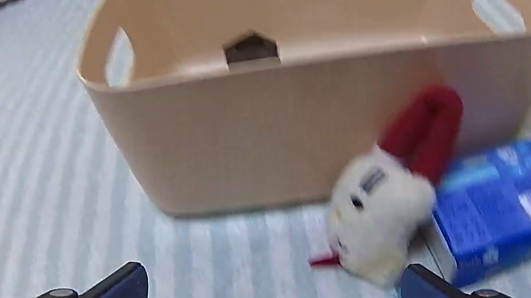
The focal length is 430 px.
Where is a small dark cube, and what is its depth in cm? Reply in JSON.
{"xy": [251, 49], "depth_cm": 33.4}
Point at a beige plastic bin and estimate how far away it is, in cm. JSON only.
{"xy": [321, 114], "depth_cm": 21.4}
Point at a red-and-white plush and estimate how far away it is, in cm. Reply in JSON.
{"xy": [390, 194], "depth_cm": 20.4}
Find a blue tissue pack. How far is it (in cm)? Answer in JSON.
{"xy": [508, 209], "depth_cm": 21.2}
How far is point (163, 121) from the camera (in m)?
0.21
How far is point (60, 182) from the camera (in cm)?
31.5
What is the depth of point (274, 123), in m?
0.21
